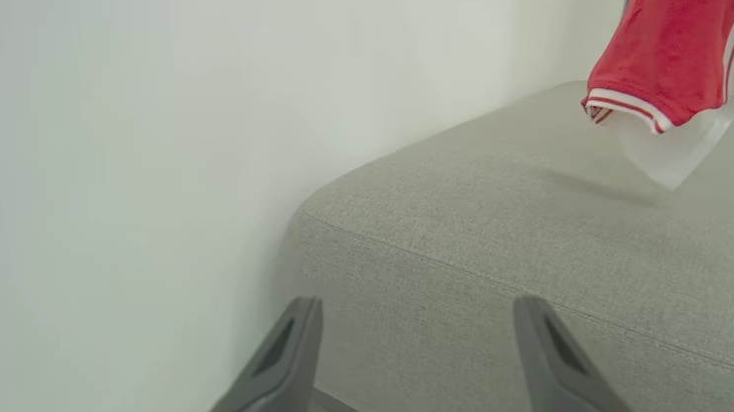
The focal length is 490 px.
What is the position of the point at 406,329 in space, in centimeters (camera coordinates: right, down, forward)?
(3.8, 11.9, 45.7)

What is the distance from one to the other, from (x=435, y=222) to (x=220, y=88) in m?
0.255

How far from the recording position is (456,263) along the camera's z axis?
1.425ft

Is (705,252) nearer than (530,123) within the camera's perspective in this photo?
Yes

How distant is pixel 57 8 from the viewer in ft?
1.284

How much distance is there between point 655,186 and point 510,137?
0.218 meters

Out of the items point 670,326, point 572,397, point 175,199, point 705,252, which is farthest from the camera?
point 175,199

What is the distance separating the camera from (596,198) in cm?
47.5

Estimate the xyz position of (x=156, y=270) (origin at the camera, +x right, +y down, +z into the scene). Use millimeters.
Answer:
(-212, 67, 516)

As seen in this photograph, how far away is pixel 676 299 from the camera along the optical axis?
351 millimetres

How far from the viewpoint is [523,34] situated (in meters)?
1.026

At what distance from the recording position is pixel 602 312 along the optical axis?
0.363 meters

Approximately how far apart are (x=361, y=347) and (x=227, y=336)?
208mm

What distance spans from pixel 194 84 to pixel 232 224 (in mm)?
161

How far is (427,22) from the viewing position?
748mm

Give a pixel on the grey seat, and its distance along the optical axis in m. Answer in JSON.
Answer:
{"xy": [567, 246], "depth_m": 0.414}

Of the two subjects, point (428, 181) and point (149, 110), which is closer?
point (149, 110)

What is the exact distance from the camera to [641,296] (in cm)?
36.0
